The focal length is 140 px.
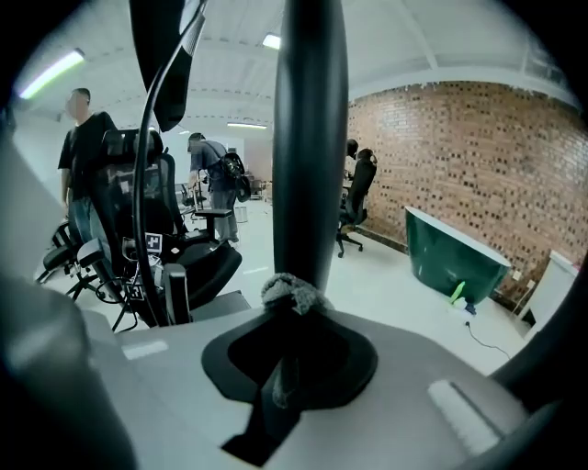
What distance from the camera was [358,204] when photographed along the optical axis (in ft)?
4.625

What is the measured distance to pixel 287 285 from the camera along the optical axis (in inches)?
3.85

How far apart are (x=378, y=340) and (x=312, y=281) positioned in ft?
0.193

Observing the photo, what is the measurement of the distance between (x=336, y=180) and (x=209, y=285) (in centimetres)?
60.4

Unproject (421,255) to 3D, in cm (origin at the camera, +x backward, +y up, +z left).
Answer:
(-110.7, -20.6, -127.2)

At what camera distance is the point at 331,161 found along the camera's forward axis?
0.072m

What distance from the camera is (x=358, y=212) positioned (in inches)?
56.54

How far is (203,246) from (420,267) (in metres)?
1.824

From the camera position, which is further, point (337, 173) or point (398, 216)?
point (398, 216)

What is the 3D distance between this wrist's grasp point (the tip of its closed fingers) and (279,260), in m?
0.034

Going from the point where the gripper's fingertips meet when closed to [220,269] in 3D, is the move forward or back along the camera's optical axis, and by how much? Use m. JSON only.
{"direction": "forward", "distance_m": 0.474}

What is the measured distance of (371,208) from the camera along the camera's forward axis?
6.923ft

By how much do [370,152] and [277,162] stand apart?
1.651m

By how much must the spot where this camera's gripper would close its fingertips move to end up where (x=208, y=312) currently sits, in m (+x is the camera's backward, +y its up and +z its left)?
(-0.087, -0.077, 0.139)

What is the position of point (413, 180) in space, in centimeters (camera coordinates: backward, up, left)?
(-145.8, 74.0, -159.9)

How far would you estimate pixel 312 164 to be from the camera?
0.232 ft

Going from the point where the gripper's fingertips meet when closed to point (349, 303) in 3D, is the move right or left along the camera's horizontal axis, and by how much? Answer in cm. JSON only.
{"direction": "right", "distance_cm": 43.4}

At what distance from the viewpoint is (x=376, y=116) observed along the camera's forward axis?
1605 millimetres

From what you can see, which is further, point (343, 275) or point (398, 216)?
point (398, 216)

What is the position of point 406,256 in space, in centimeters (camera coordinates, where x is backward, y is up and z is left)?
(-165.0, -30.3, -158.3)

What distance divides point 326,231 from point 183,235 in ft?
2.214

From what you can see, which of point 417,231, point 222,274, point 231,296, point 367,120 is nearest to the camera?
point 231,296

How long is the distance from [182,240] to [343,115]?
67.2cm

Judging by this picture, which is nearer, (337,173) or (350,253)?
(337,173)

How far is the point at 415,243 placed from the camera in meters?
1.158

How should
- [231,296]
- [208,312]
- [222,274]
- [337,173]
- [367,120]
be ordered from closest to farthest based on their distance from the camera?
[337,173] < [208,312] < [231,296] < [222,274] < [367,120]

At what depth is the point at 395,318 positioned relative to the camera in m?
0.810
